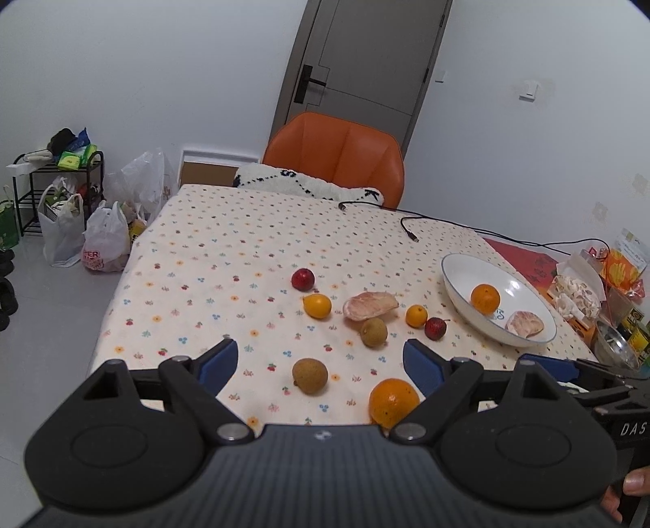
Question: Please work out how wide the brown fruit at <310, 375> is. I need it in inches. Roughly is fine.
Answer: 1 inch

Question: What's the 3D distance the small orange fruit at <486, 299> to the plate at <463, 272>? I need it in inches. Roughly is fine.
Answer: 4 inches

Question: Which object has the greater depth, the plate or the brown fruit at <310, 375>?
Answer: the plate

